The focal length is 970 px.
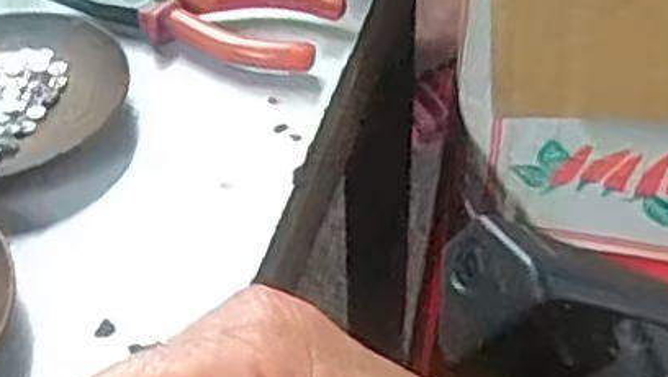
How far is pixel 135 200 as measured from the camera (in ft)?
1.182

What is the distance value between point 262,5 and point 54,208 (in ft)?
0.479

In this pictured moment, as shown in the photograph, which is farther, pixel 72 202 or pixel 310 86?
pixel 310 86

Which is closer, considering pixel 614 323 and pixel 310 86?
pixel 614 323

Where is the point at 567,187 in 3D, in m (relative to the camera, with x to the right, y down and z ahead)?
(0.113, -0.001, 0.497)

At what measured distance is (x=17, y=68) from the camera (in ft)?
1.321

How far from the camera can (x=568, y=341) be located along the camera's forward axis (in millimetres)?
216

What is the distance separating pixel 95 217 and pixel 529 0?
0.189m

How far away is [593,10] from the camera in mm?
391

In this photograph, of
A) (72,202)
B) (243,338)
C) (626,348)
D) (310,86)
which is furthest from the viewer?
(310,86)

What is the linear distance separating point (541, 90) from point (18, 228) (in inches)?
8.36

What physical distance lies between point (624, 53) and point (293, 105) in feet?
0.429

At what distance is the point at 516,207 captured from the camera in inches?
20.29

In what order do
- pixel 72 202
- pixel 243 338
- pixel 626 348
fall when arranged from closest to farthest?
pixel 243 338 → pixel 626 348 → pixel 72 202

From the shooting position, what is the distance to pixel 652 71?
1.301ft

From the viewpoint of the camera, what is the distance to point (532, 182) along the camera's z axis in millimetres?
501

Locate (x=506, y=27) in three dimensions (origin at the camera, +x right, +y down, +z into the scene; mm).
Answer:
(68, -64, 396)

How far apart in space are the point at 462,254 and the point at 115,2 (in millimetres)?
266

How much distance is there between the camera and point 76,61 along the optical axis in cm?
40.6

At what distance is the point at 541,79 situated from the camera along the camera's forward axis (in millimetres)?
402

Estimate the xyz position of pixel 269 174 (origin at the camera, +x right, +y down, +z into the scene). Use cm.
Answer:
(-2.4, -0.5, 36.7)

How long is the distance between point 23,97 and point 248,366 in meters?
0.269

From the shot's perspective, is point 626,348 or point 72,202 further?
point 72,202
